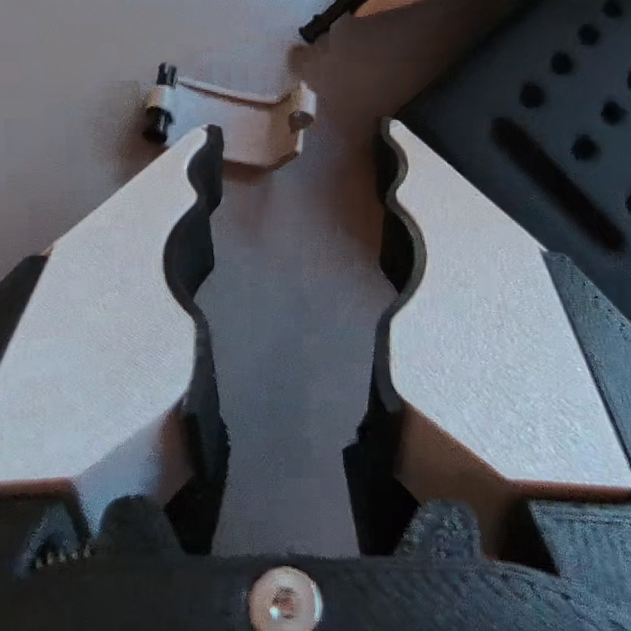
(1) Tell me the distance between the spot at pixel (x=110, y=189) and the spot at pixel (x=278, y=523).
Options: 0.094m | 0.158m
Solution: 0.094m
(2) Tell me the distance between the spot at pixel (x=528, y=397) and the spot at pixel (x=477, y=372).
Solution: 0.006m
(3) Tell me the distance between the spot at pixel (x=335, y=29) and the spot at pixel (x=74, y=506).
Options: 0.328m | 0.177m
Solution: 0.177m
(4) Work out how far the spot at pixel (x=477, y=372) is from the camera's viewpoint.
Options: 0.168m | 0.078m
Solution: 0.078m
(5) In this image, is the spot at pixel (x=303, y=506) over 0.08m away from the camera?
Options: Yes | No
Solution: Yes
